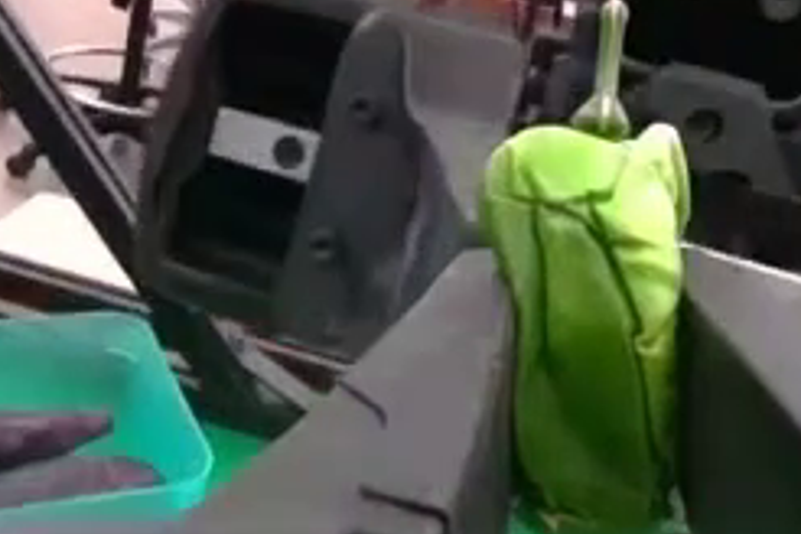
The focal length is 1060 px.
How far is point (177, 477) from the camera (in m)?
0.437
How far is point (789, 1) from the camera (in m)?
0.208
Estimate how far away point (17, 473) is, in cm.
44.7
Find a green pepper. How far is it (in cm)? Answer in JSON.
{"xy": [587, 310], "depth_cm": 9.4}
